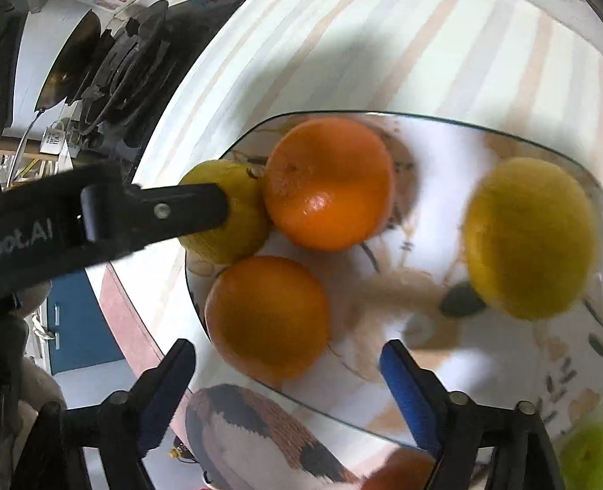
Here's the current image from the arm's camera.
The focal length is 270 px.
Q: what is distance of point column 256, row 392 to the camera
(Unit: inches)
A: Around 6.9 inches
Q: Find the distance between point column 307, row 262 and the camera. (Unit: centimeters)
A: Around 15.6 centimeters
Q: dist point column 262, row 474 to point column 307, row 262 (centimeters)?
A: Around 19.2 centimeters
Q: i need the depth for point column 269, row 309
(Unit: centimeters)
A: Around 10.9 centimeters
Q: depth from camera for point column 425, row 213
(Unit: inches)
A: Around 5.0 inches
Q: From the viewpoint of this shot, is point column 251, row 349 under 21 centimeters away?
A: Yes
